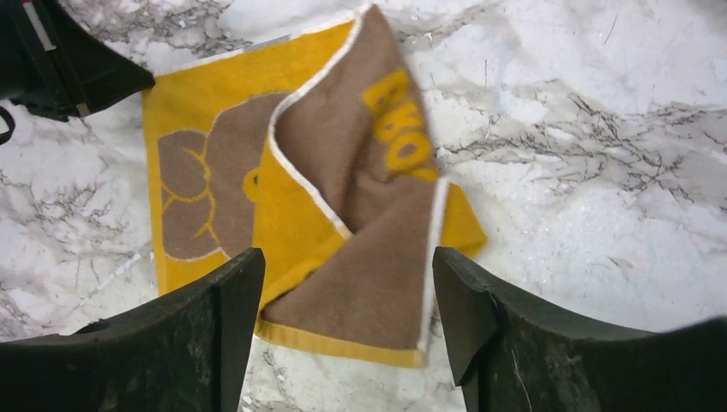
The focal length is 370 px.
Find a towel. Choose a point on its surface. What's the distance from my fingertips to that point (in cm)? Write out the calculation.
Where the fingertips would meet: pixel (349, 254), depth ~ 14.9 cm
Towel: pixel (294, 171), depth ~ 29.2 cm
Forward = object depth - fingertip depth = 29.2 - 14.9 = 14.3 cm
Right of the fingertips ~ -5.0 cm
Down from the fingertips ~ -4.8 cm
Distance = sqrt(forward**2 + right**2 + down**2) = sqrt(14.3**2 + (-5.0)**2 + (-4.8)**2) = 15.9 cm
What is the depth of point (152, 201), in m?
0.347
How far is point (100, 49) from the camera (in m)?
0.301
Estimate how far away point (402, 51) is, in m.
0.287
